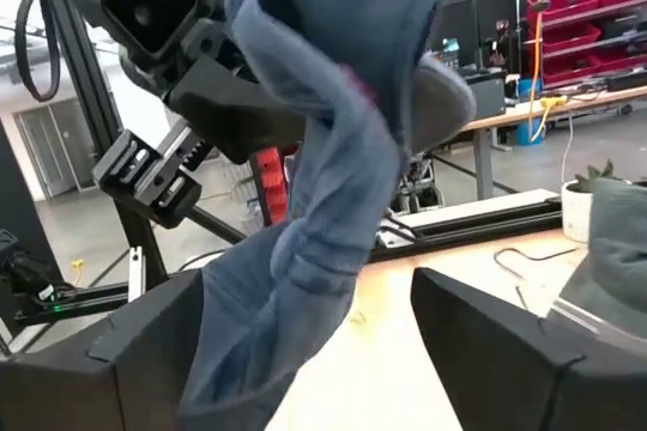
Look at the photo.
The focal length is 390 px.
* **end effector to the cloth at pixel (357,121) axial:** 1.0 centimeters
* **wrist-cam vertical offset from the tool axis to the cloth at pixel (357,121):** Up 4.3 centimeters
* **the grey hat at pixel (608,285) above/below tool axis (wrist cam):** Down 10.7 centimeters
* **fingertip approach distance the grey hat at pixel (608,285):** 18.0 centimeters
